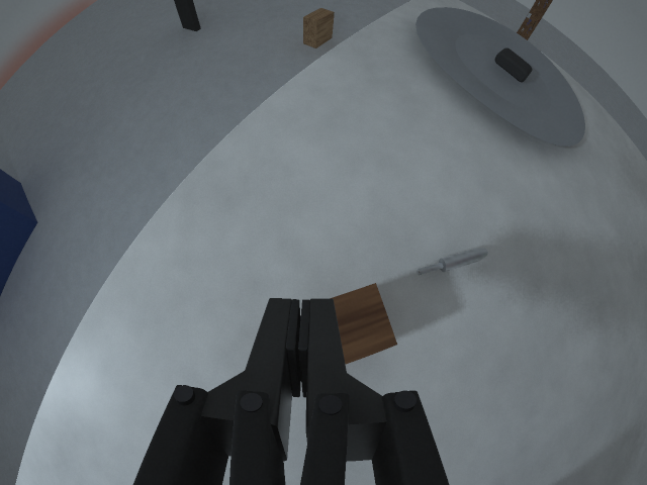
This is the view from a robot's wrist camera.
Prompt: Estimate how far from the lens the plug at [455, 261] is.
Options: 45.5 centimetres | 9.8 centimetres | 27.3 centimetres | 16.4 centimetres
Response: 16.4 centimetres

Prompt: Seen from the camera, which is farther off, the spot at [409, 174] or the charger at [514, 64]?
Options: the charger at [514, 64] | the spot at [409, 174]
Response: the charger at [514, 64]

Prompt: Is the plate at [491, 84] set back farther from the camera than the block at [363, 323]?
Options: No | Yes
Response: Yes

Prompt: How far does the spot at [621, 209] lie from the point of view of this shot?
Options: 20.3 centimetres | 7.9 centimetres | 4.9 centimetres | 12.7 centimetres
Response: 20.3 centimetres

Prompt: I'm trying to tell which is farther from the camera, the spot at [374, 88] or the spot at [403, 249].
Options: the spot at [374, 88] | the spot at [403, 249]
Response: the spot at [374, 88]

